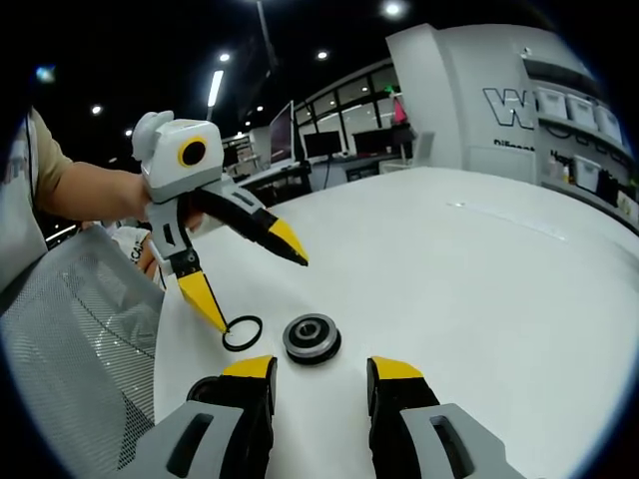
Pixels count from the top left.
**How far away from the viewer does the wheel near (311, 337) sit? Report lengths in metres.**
About 0.145 metres

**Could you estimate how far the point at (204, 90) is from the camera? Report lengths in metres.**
About 2.098 metres

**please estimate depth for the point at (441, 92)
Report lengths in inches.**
About 54.8 inches

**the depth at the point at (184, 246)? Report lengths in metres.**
About 0.142 metres

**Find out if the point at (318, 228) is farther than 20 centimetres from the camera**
Yes

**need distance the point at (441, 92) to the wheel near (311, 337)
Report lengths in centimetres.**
About 241.8 centimetres

